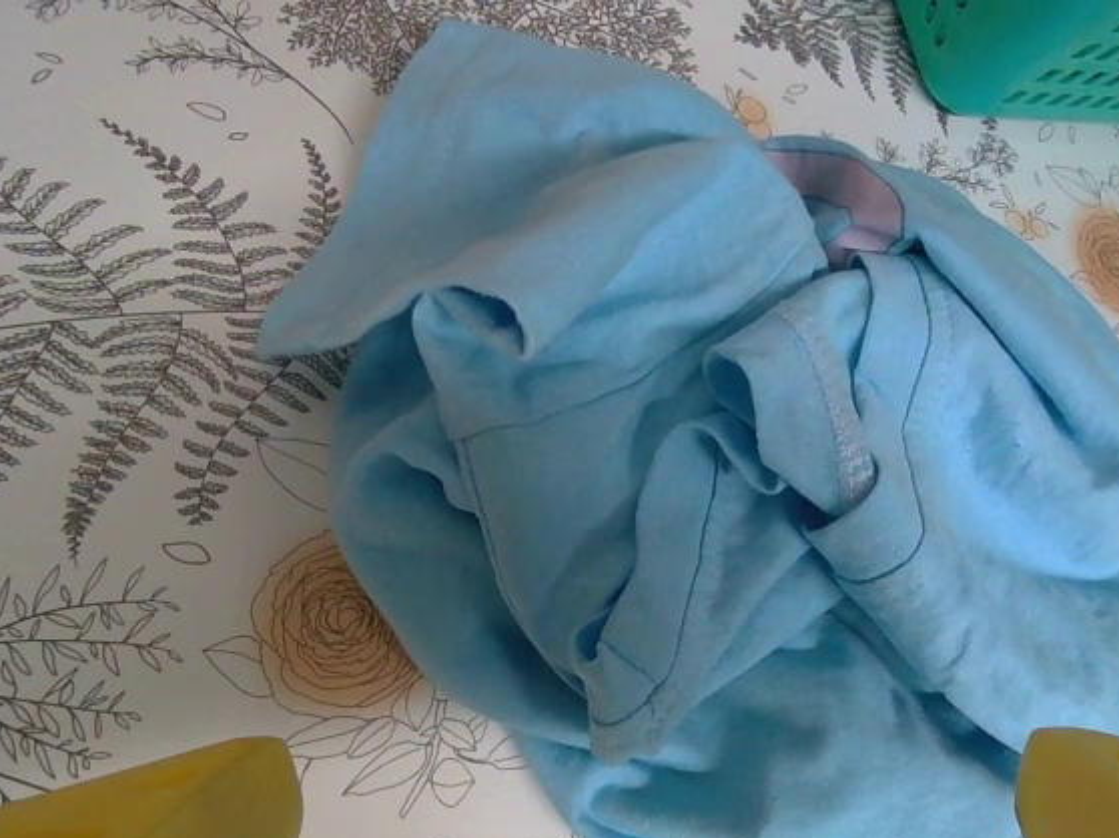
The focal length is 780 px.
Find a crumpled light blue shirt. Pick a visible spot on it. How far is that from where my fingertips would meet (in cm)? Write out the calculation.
Where the fingertips would meet: pixel (657, 768), depth ≈ 9.4 cm
Crumpled light blue shirt: pixel (797, 560), depth ≈ 16.9 cm
Ahead = object depth - fingertip depth = 16.9 - 9.4 = 7.5 cm
Right of the fingertips ≈ 3.2 cm
Down from the fingertips ≈ -1.8 cm
Straight-line distance = √(ahead² + right² + down²) = √(7.5² + 3.2² + (-1.8)²) = 8.4 cm
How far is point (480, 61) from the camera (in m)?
0.19
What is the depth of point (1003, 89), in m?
0.26
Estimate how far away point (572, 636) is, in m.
0.15
